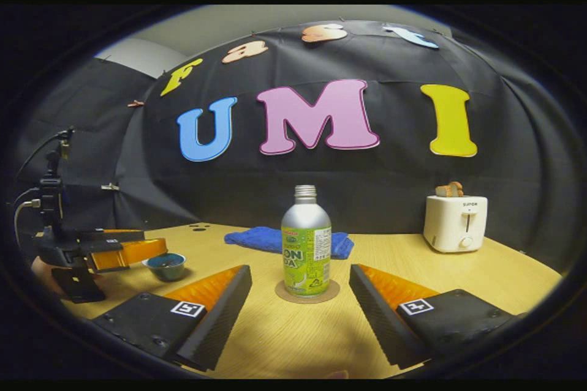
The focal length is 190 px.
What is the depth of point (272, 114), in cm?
49.7
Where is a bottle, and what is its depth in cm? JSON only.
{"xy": [306, 247], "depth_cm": 21.4}
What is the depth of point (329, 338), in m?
0.14
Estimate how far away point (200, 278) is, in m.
0.27
